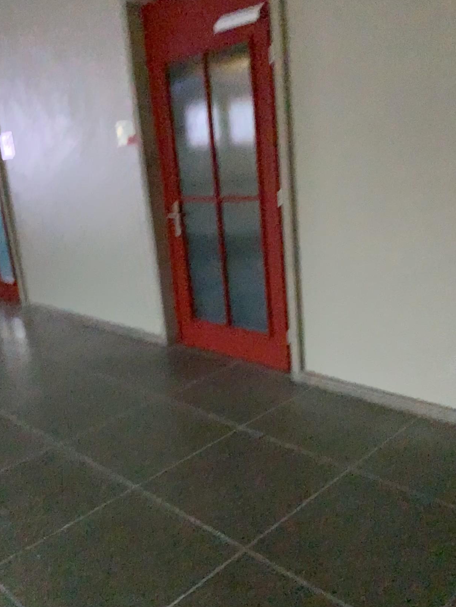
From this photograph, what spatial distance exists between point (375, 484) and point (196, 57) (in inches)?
108

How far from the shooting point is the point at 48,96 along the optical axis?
495 cm

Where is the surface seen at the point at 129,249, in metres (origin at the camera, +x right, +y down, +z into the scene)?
(-0.77, -0.42, 4.63)

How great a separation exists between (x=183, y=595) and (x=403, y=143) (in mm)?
2160

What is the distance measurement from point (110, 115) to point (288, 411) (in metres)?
2.60

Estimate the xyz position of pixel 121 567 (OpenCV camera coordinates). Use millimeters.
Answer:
(-381, 946, 2118)

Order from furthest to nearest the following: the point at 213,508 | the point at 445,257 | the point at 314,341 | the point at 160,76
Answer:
the point at 160,76, the point at 314,341, the point at 445,257, the point at 213,508

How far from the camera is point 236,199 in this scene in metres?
3.80

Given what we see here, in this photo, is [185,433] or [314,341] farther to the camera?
[314,341]

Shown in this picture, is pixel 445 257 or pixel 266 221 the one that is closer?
pixel 445 257

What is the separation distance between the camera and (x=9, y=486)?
107 inches

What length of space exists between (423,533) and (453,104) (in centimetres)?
178

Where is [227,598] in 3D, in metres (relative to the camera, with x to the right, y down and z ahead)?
(0.00, 0.96, 1.93)

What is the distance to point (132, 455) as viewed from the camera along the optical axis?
9.51ft

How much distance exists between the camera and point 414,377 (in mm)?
3074

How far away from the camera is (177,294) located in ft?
14.4

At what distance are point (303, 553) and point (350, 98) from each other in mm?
2117

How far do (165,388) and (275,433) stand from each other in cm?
93

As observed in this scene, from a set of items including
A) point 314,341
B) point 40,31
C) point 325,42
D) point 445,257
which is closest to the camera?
point 445,257

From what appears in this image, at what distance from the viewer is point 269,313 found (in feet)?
12.3

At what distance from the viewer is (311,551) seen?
6.94ft

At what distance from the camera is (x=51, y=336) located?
496 centimetres

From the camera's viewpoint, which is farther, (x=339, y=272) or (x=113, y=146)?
(x=113, y=146)
